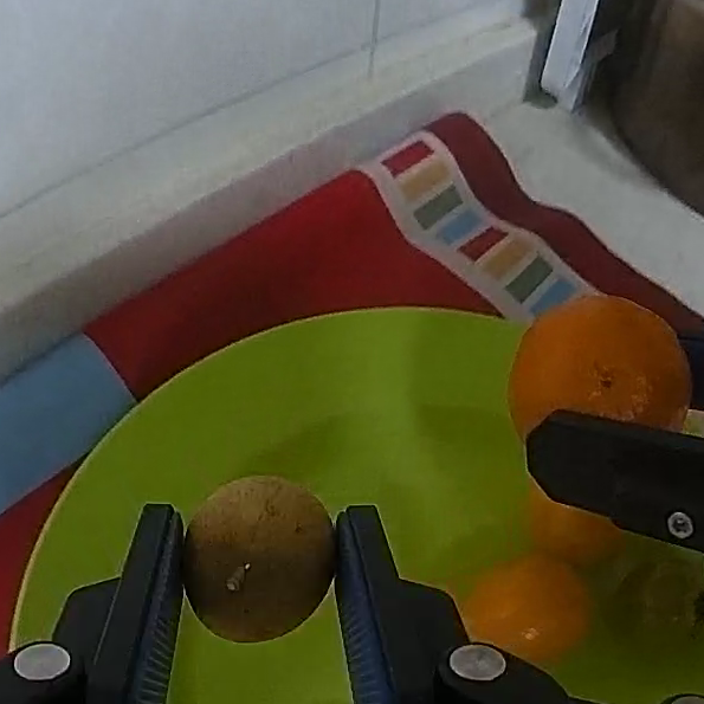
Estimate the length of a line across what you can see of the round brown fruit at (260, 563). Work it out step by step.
Physical size ≈ 2.8 cm
Edge pixels: (260, 475), (260, 643)
Apparent size = 643 − 475 = 168 px
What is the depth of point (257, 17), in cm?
22.8
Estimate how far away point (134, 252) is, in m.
0.23
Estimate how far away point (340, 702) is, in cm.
16.9
